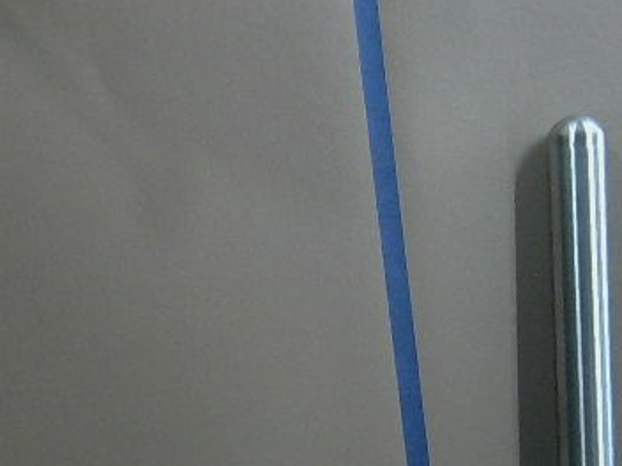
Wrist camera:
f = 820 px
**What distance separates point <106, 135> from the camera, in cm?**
Depth: 34.7 centimeters.

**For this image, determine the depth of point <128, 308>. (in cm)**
It's roughly 35.0 centimeters from the lens.

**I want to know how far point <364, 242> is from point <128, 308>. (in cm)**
roughly 10.4 centimeters

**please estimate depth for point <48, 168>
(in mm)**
Estimated at 348 millimeters.

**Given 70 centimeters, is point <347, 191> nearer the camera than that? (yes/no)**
Yes

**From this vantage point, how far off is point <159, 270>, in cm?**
It's 35.0 centimeters away.

